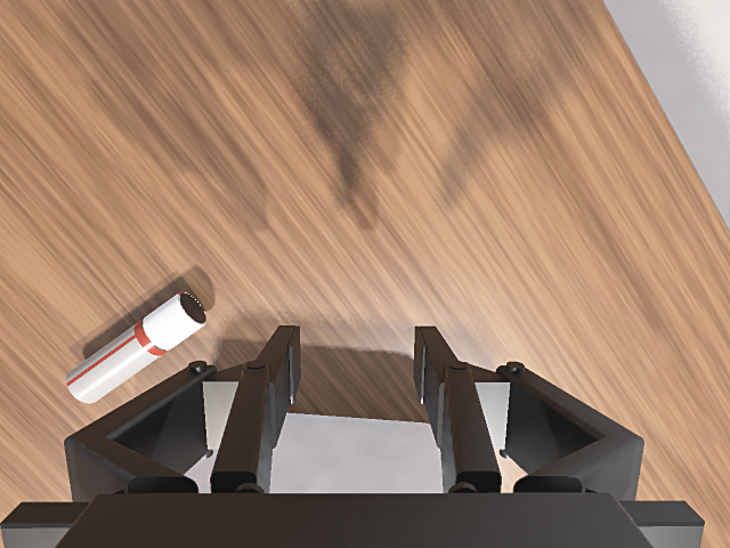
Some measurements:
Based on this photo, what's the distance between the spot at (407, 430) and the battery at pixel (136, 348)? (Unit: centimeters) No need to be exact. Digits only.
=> 13
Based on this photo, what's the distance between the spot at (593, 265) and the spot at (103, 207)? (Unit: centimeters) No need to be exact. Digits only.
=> 23
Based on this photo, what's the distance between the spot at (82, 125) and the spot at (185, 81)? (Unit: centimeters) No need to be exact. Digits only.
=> 5
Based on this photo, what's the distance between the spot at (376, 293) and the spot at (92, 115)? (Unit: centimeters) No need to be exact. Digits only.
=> 15
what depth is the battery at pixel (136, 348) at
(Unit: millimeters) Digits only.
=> 209
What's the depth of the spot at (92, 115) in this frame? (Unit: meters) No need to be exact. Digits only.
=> 0.20
